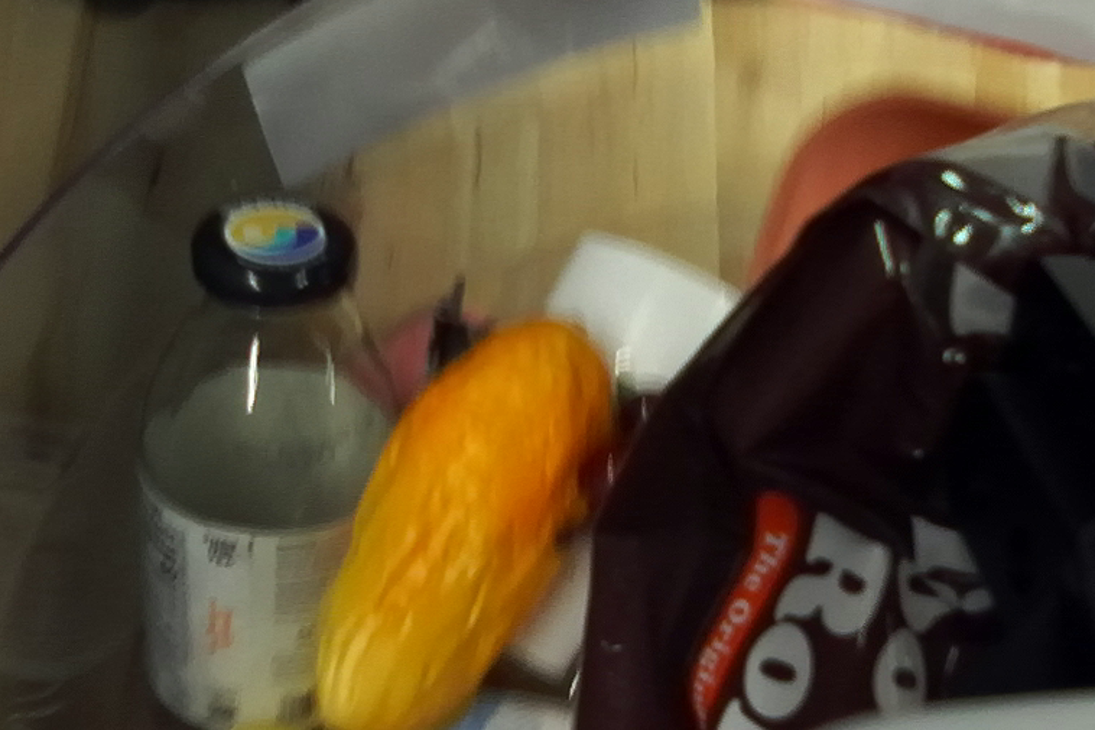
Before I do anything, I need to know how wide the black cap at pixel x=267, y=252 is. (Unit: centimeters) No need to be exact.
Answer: Something like 4 cm.
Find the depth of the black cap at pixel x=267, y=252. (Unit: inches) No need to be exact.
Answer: It's about 15 in away.
